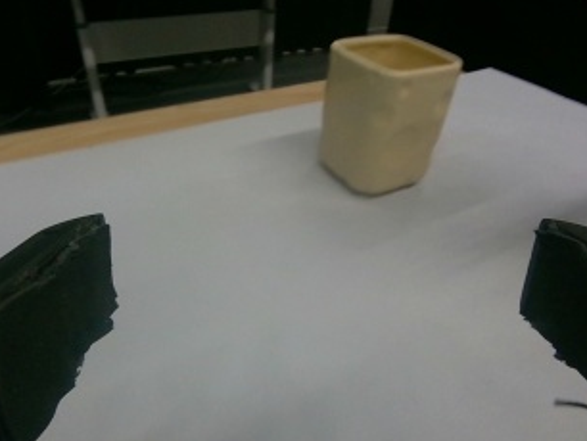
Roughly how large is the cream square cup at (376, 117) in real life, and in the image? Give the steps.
Actual span ≈ 14.2 cm
Edges: (354, 191), (402, 37)
Apparent span = √((402 − 354)² + (191 − 37)²) = 161 px
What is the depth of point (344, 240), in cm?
31.9
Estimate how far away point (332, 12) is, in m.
2.351
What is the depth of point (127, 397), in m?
0.214
